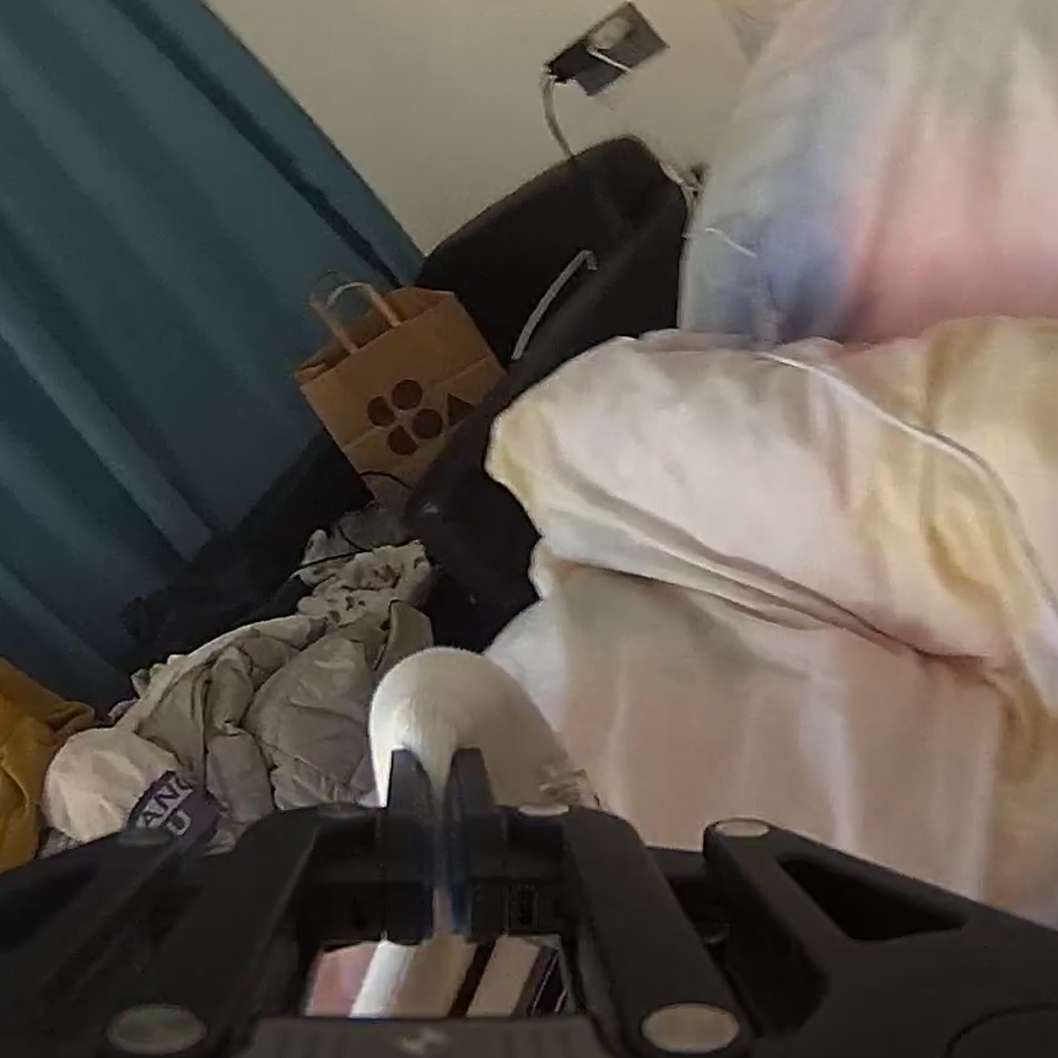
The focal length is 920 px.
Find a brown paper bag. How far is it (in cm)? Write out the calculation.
Position in the image: (408, 367)
Opposite edges: (323, 422), (469, 319)
Span in the image = sqrt((469 - 323)^2 + (422 - 319)^2) = 179 px
Physical span: about 29.1 cm
Distance = focal length * physical span / span in the image = 920 * 29.1 / 179 = 149.6 cm
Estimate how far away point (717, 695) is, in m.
0.431
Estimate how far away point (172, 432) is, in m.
1.569
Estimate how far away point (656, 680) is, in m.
0.449
